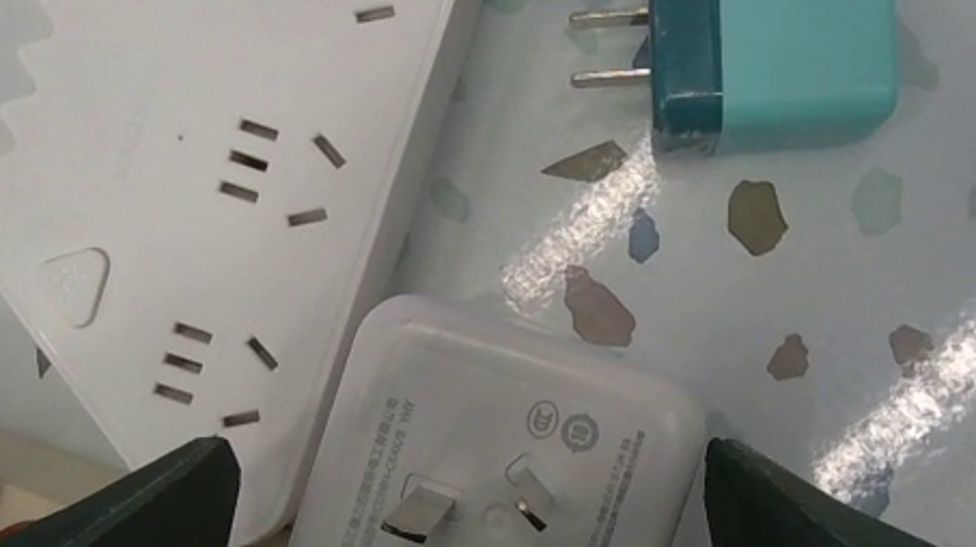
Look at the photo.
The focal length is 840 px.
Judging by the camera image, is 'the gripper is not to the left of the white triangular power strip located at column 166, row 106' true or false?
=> True
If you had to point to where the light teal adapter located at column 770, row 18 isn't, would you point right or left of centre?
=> Left
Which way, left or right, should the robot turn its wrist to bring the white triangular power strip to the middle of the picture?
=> Left
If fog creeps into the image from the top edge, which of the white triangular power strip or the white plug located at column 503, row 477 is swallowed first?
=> The white triangular power strip
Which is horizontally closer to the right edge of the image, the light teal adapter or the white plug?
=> The light teal adapter
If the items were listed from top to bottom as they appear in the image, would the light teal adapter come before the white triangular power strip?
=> Yes
